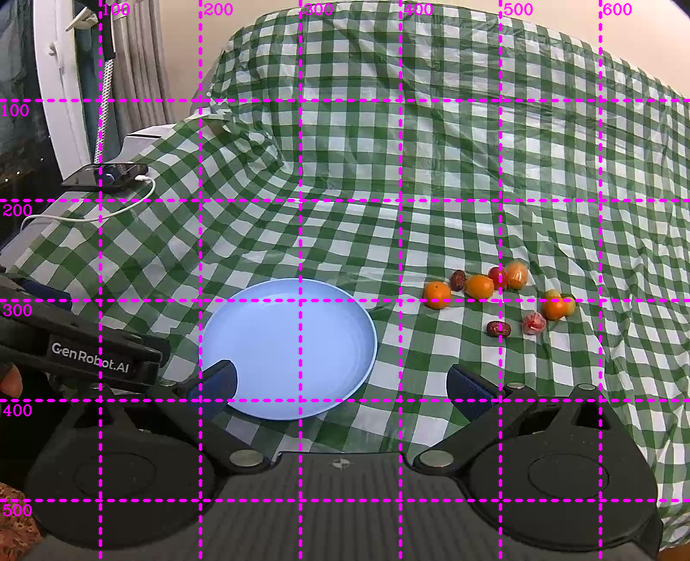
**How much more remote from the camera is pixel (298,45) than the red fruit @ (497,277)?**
approx. 13.3 cm

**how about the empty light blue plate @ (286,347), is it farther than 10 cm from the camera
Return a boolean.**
true

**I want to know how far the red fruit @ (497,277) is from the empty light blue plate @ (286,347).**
approx. 31.4 cm

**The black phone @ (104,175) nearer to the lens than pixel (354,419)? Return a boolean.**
false

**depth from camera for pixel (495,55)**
approx. 48.9 cm

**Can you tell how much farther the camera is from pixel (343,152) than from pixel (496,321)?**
approx. 25.7 cm

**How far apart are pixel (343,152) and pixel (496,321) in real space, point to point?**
approx. 46.3 cm

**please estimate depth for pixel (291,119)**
approx. 63.1 cm

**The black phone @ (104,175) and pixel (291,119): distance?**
approx. 41.3 cm

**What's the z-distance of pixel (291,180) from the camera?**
approx. 67.4 cm

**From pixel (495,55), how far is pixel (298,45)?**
approx. 43.3 cm

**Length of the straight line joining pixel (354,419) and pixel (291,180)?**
approx. 53.7 cm

